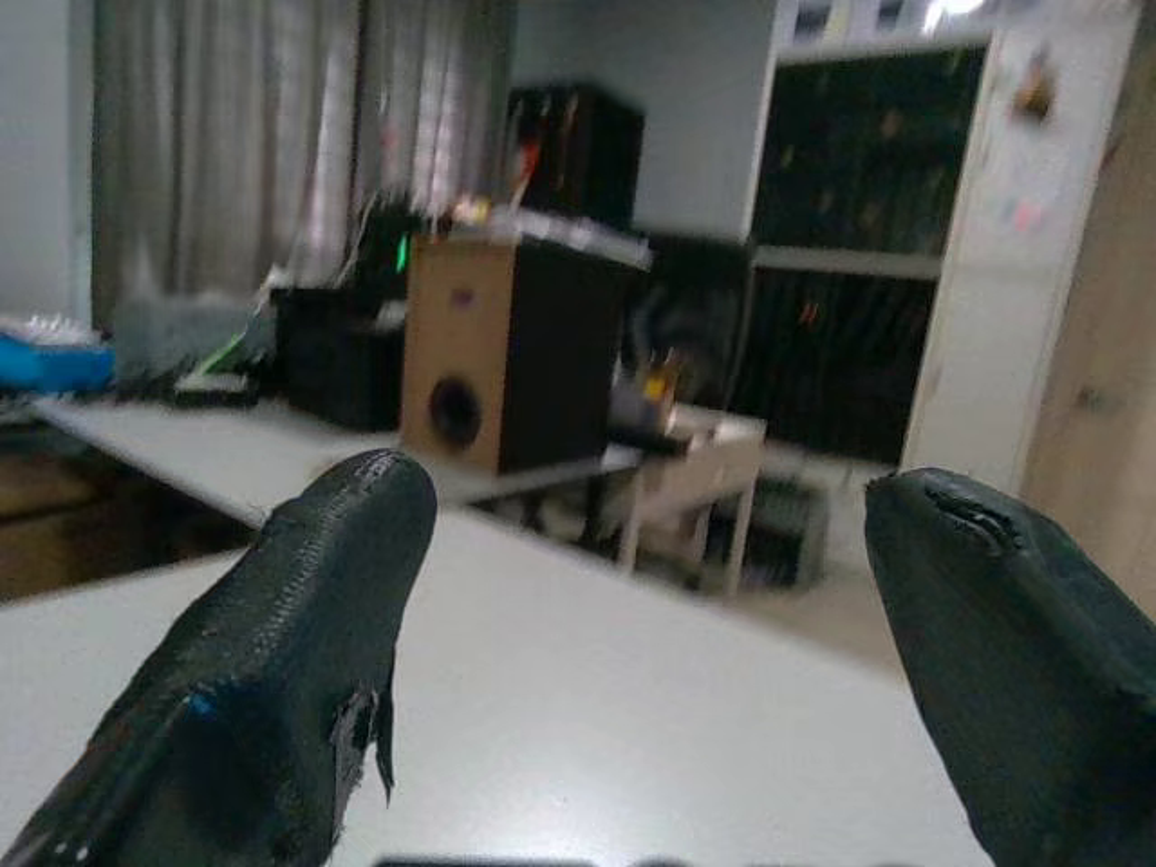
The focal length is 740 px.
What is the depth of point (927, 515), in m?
0.086
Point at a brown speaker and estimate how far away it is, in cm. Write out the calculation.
Pixel: (512, 324)
Endpoints: (486, 468), (529, 243)
Apparent span = √((529 − 486)² + (468 − 243)²) = 229 px
Actual span ≈ 31.8 cm
Distance = focal length × actual span ÷ apparent span = 740 × 31.8 ÷ 229 = 102.8 cm
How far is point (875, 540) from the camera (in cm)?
9.9
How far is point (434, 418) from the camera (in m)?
1.112
